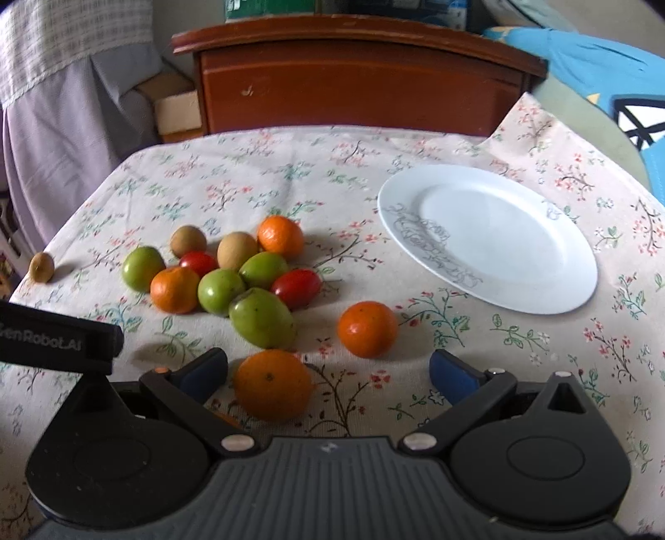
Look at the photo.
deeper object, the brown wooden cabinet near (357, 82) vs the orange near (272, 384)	brown wooden cabinet
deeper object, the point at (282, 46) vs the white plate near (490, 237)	point at (282, 46)
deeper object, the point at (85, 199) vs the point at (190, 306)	point at (85, 199)
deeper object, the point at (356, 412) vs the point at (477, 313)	point at (477, 313)
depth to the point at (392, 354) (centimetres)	16
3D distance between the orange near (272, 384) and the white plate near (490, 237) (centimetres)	21
